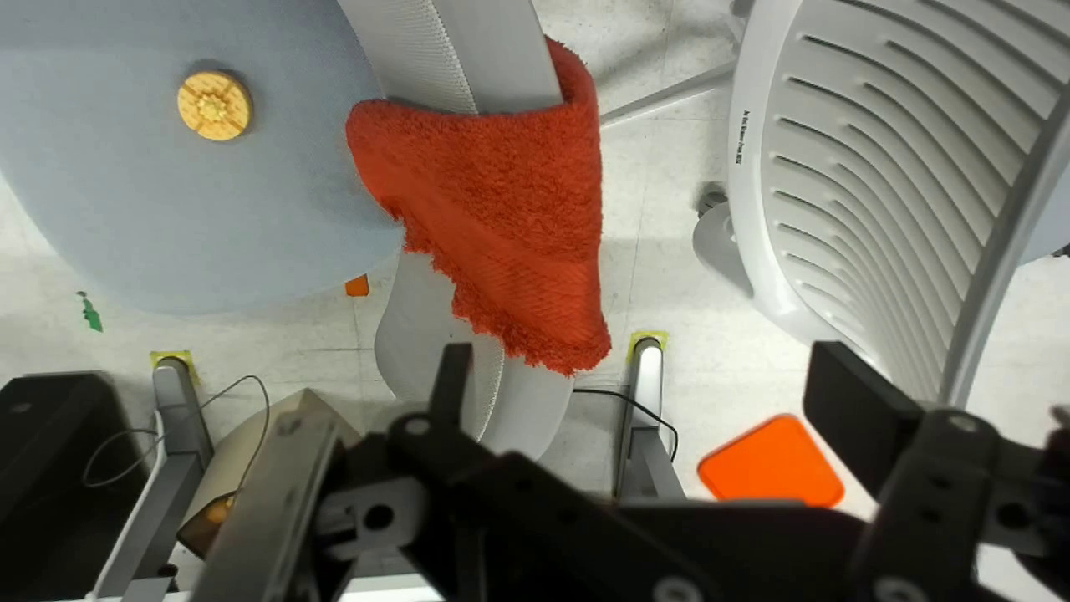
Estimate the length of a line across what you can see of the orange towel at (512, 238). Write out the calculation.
True span ≈ 14.8 cm
Endpoints: (471, 115), (556, 370)
Apparent span = √((556 − 471)² + (370 − 115)²) = 269 px
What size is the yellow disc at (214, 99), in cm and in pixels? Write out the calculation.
True span ≈ 7.0 cm
Endpoints: (214, 72), (214, 140)
Apparent span = 140 − 72 = 68 px
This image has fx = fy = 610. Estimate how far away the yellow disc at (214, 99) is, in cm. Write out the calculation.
Distance from the camera = focal length × true span / apparent span = 610 × 7.0 / 68 = 62.8 cm
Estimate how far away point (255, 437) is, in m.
1.328
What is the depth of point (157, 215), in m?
0.720
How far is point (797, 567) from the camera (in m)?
0.082
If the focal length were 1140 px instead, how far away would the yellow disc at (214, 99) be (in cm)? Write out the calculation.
Distance from the camera = focal length × true span / apparent span = 1140 × 7.0 / 68 = 117.4 cm
